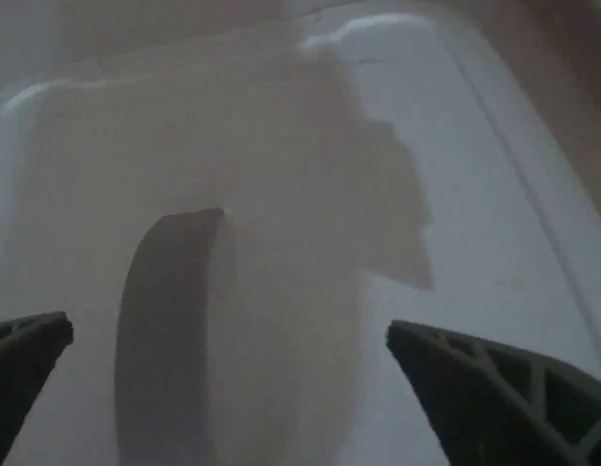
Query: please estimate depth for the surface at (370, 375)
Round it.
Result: 0.16 m
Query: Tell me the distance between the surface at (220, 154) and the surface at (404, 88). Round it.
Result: 0.09 m
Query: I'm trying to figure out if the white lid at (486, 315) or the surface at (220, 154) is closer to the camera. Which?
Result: the white lid at (486, 315)
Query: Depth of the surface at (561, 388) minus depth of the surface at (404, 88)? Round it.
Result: -0.15 m
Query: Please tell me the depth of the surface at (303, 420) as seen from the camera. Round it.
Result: 0.15 m
